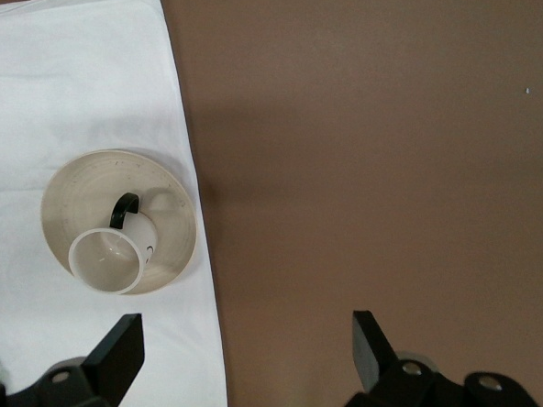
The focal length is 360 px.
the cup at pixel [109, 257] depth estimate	0.537 m.
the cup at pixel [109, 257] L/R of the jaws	Left.
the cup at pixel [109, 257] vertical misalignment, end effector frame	0.086 m down.
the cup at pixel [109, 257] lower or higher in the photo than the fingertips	Higher.
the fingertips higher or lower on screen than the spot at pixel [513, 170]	Lower.
